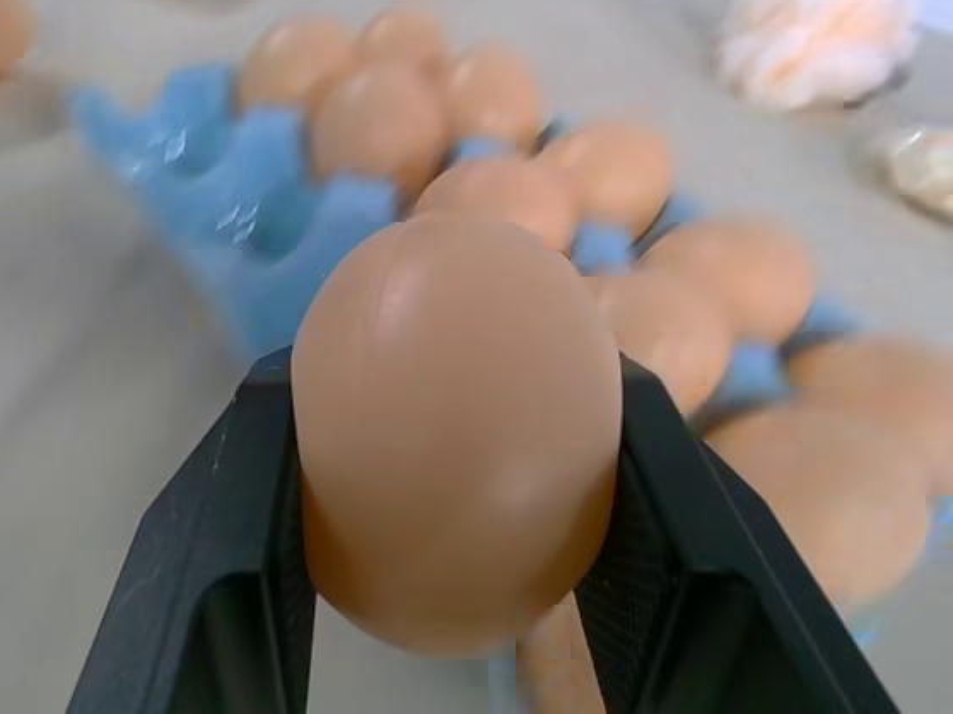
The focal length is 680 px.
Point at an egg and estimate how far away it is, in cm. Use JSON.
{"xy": [458, 385], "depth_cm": 6.4}
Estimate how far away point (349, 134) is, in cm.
20.8
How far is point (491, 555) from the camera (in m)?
0.064
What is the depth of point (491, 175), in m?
0.185
